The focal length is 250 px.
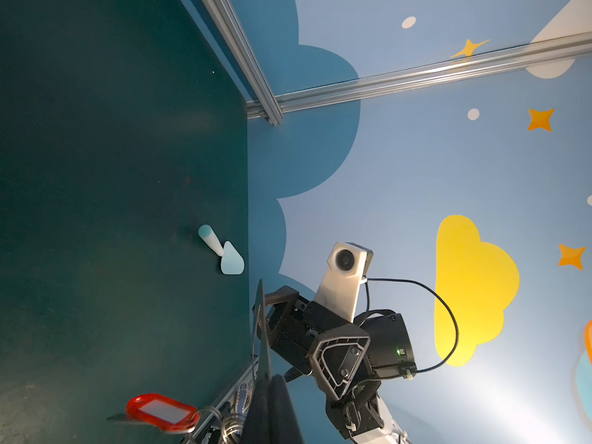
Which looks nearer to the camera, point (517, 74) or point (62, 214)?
point (62, 214)

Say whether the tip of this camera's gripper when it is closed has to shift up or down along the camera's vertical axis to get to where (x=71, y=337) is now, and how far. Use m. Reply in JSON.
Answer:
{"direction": "down", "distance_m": 0.050}

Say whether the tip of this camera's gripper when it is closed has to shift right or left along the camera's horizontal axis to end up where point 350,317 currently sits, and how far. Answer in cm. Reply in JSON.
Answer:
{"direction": "right", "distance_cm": 6.7}

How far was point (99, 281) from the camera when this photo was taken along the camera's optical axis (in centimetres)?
25.4

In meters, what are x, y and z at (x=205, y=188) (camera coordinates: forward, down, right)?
(0.489, -0.061, -0.185)

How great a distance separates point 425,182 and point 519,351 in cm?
44.9

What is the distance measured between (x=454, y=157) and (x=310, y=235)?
1.352 feet

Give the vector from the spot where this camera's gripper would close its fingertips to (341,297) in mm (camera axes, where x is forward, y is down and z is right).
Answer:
(178, 17, 58)

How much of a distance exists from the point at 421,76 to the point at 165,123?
61.8 centimetres

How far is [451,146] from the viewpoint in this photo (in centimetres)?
70.9

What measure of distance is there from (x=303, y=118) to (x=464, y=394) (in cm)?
81.7

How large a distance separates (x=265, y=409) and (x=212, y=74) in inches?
23.80

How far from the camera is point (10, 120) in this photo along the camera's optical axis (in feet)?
0.627

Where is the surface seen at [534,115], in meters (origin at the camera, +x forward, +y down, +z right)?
(0.685, -0.232, 0.555)

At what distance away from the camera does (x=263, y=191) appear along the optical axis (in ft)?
2.516

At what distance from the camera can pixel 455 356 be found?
2.200 feet

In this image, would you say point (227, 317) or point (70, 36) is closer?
point (70, 36)

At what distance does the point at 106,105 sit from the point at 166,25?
19.9 centimetres

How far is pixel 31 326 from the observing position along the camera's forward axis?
18.8cm

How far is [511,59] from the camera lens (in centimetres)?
65.0

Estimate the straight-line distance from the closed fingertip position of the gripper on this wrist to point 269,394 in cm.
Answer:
1.3

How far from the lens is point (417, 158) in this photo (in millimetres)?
720

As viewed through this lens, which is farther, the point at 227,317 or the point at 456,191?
the point at 456,191

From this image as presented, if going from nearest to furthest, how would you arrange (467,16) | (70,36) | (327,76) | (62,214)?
(62,214) → (70,36) → (467,16) → (327,76)

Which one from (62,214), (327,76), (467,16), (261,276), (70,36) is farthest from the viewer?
(261,276)

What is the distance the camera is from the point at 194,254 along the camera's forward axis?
440mm

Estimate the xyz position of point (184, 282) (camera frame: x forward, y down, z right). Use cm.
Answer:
(40.5, 9.9, -19.5)
